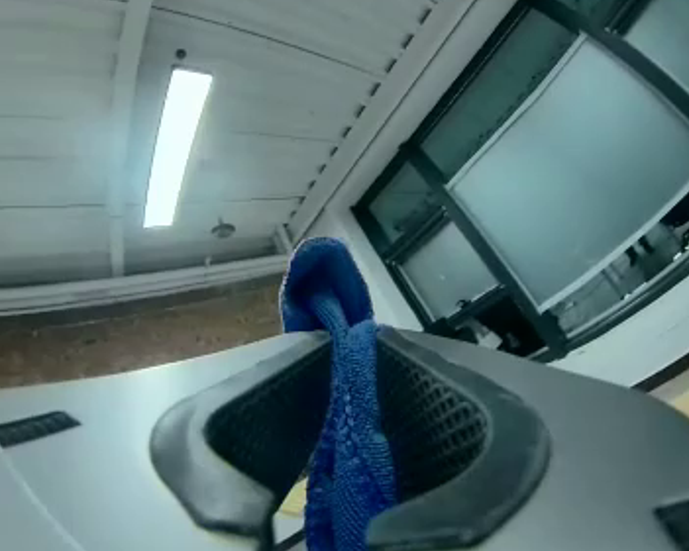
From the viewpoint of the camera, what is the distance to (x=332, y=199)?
3019mm

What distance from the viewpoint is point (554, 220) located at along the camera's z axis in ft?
6.331

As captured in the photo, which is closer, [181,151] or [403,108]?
[181,151]

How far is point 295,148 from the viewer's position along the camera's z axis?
2438mm

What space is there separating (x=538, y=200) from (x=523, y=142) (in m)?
0.479

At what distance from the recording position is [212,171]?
222.4 centimetres

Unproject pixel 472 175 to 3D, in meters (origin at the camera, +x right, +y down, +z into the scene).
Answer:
(1.099, -0.812, 2.307)

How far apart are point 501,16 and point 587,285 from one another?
2.229m

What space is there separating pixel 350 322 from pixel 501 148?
99.37 inches

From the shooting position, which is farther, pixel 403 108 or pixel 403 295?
pixel 403 295

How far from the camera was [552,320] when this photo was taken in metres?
2.143

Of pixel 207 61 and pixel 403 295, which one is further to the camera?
pixel 403 295

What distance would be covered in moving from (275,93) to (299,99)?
8.53 inches

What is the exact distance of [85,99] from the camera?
118.2cm

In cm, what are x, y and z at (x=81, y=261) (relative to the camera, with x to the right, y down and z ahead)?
(-246.2, 2.7, 234.1)

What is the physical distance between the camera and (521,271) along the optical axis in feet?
7.245

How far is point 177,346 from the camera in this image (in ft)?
9.113

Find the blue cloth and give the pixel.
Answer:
(346, 473)
